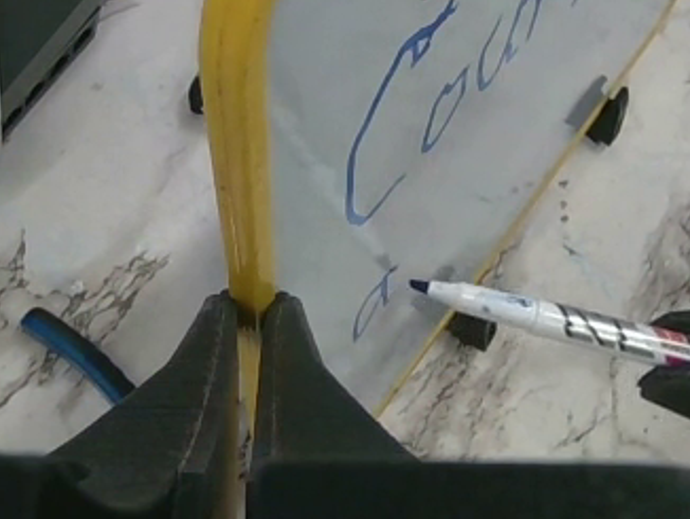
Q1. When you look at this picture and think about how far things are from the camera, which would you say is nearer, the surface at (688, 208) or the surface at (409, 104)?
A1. surface at (409, 104)

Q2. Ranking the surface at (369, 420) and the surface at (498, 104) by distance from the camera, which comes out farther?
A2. surface at (498, 104)

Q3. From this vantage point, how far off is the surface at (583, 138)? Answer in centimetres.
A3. 43.5

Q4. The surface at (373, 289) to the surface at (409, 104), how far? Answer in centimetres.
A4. 6.6

